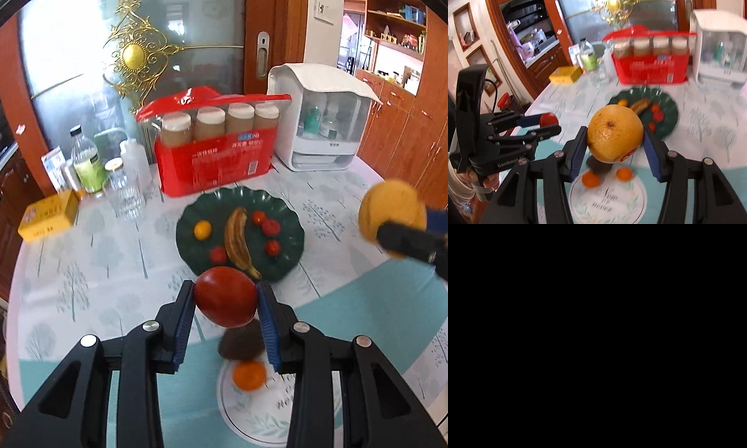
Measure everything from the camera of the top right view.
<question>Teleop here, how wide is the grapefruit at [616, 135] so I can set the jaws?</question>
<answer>5.2 centimetres</answer>
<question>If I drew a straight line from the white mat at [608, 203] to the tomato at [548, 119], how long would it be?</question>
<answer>25.0 centimetres</answer>
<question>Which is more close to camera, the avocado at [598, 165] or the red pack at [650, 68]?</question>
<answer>the avocado</answer>
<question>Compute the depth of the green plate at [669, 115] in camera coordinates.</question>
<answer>37.3 centimetres</answer>
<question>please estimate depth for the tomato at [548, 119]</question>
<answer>17.5 centimetres</answer>
